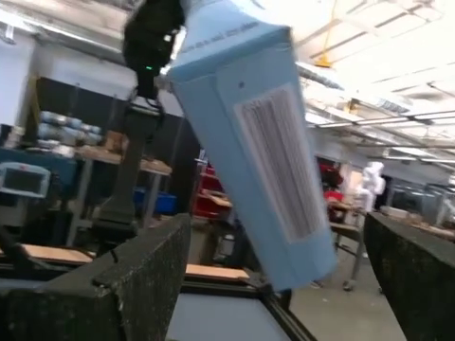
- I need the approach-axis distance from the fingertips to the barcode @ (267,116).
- Approx. 5.2 cm
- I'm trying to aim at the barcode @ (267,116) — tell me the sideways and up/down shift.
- 0.1 cm left and 2.9 cm up
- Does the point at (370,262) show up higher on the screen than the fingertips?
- No
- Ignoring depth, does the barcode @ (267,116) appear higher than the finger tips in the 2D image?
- Yes
